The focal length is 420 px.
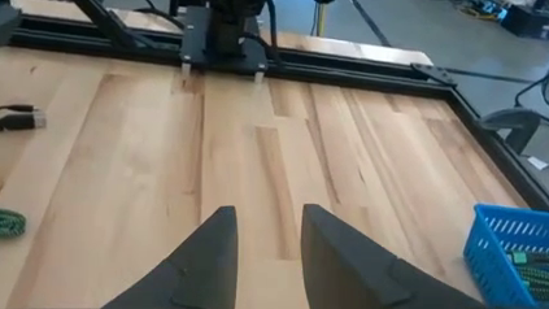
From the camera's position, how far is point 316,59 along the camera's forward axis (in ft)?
2.242

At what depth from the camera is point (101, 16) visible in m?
0.546

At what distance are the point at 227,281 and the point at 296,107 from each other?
0.520 meters

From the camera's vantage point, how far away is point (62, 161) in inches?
15.97

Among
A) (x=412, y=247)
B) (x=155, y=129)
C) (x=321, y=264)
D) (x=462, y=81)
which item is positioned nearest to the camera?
(x=321, y=264)

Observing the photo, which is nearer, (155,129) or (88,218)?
(88,218)

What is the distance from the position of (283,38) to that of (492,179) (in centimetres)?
39.9

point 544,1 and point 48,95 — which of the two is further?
point 544,1

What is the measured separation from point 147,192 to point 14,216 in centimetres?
11.6

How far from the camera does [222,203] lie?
1.351 ft

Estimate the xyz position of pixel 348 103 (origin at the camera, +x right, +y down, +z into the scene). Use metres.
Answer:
(0.105, -0.074, 0.625)

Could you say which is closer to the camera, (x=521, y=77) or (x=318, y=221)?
(x=318, y=221)

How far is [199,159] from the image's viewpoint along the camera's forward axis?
1.497 ft

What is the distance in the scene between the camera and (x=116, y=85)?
531mm

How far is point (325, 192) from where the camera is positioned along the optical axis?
18.08 inches

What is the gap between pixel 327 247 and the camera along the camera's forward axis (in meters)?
0.086

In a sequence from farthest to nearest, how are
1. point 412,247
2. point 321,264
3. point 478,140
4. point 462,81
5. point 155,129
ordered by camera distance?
1. point 462,81
2. point 478,140
3. point 155,129
4. point 412,247
5. point 321,264

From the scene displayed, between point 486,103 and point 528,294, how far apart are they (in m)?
2.750

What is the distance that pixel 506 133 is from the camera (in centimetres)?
64.5

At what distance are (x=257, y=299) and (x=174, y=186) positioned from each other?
143mm

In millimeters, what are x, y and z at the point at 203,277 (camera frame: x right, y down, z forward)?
(-11, 19, 66)

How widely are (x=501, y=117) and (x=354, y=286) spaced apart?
0.618 meters

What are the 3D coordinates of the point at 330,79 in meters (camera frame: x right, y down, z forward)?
(0.083, -0.114, 0.654)
